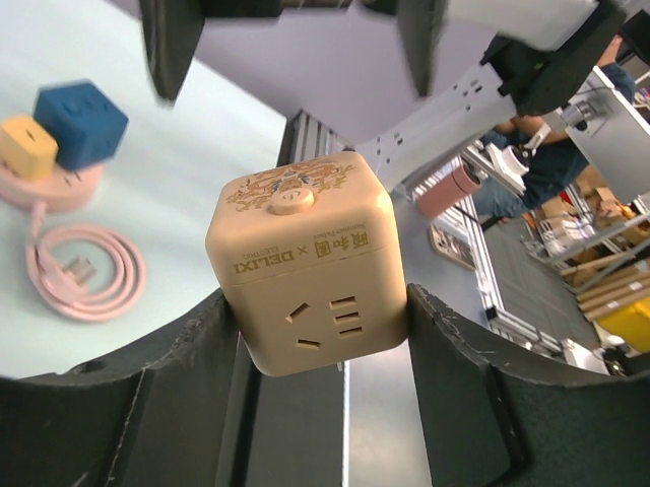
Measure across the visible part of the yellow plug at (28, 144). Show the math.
Physical size ≈ 5.9 cm
Edges: (28, 116), (28, 180)
Size in pixels = 180 − 116 = 64 px
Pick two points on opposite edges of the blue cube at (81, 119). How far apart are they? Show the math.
Physical size ≈ 6.7 cm
Edges: (52, 135), (113, 103)
Size in pixels = √((113 − 52)² + (135 − 103)²) = 69 px
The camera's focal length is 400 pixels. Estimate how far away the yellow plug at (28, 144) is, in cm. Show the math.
Distance = focal length × physical size / size in pixels = 400 × 5.9 / 64 = 36.9 cm
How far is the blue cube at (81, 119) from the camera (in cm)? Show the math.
Distance = focal length × physical size / size in pixels = 400 × 6.7 / 69 = 38.8 cm
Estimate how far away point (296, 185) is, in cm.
12.8
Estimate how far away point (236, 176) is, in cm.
60.4
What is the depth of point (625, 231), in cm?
383.4
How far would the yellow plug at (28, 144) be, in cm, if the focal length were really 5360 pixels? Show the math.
Distance = focal length × physical size / size in pixels = 5360 × 5.9 / 64 = 494.1 cm
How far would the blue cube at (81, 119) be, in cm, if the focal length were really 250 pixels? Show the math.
Distance = focal length × physical size / size in pixels = 250 × 6.7 / 69 = 24.3 cm
